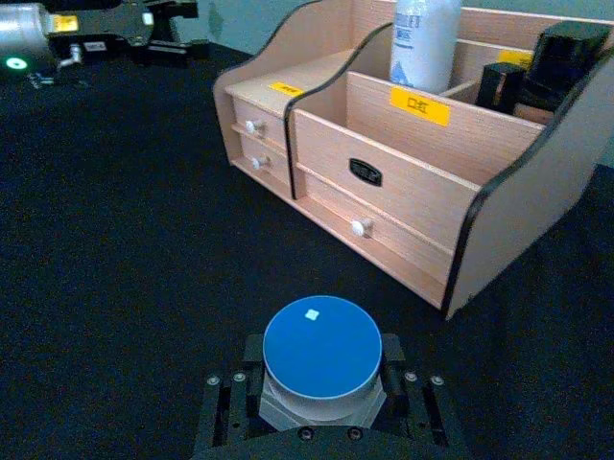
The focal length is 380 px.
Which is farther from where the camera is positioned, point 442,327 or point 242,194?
point 242,194

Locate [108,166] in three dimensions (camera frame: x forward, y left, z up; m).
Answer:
(0.432, 0.225, 0.074)

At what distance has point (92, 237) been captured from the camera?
0.334 meters

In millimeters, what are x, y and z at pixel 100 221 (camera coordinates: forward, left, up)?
(351, 191, 8)

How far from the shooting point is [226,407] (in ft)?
0.431

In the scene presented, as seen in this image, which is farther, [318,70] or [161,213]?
[318,70]

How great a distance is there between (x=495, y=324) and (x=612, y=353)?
0.061 metres

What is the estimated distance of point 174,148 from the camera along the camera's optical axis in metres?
0.456

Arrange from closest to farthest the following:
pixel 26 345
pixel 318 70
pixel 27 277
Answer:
pixel 26 345 < pixel 27 277 < pixel 318 70

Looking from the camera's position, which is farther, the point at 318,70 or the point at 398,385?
the point at 318,70

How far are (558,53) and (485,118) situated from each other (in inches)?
1.86

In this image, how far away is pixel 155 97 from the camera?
598mm

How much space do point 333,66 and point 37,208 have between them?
333mm

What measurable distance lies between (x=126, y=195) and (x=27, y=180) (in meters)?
0.138

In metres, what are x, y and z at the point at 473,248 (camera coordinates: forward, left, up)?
(0.205, -0.092, -0.010)

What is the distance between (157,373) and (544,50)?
291 millimetres

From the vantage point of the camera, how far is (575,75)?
0.206 meters

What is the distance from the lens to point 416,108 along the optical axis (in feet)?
0.879

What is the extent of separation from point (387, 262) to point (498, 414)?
0.115m

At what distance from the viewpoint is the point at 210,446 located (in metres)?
0.110

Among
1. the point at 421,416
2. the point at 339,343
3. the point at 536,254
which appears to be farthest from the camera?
the point at 536,254

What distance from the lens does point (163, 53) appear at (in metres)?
0.371

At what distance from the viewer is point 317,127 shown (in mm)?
277
